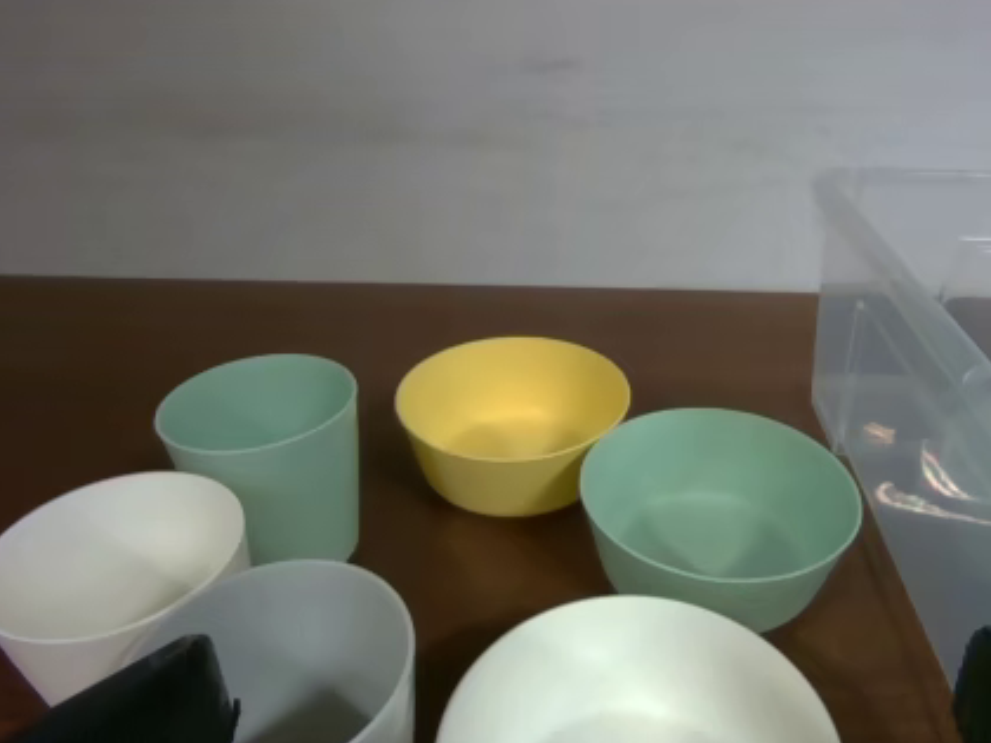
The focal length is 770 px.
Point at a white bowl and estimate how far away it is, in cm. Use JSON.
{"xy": [633, 718], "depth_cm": 27.4}
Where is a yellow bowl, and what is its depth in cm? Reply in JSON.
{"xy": [508, 402], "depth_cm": 44.6}
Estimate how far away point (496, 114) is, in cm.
56.0
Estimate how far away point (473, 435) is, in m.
0.433
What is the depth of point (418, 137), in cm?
56.9
